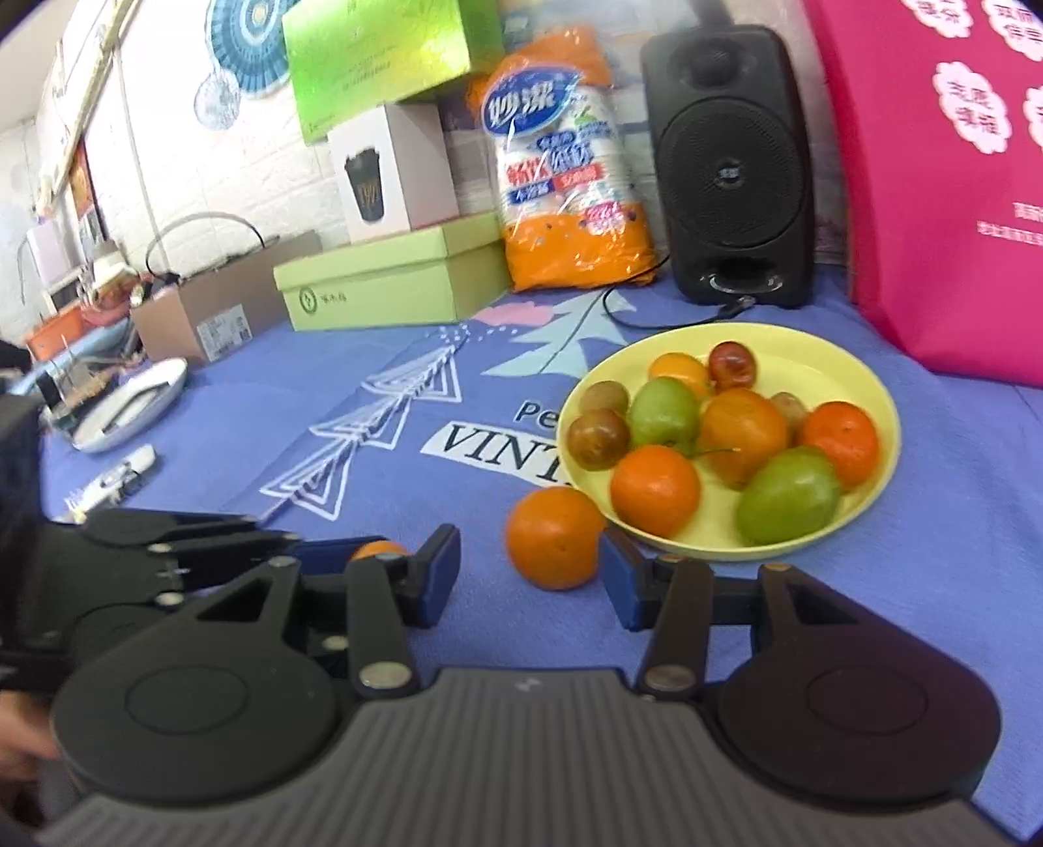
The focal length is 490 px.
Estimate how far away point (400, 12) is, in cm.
35.8
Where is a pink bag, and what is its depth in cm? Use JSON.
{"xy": [910, 180], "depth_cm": 19.8}
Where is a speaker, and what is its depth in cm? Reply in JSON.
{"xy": [725, 116], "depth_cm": 28.4}
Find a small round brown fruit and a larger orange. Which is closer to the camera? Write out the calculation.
Small round brown fruit: pixel (599, 436), depth ≈ 24.0 cm
Larger orange: pixel (552, 533), depth ≈ 17.6 cm
Depths: 17.6 < 24.0
Closer: larger orange
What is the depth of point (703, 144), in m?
0.30
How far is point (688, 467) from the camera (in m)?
0.19
